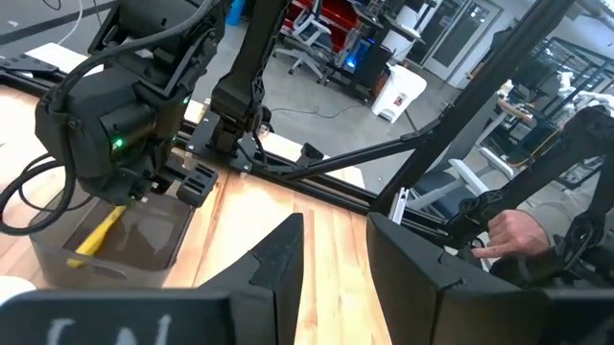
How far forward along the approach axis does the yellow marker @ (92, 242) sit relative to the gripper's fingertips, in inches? Approx. 9 in
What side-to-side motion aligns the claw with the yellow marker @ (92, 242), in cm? Left: 27 cm
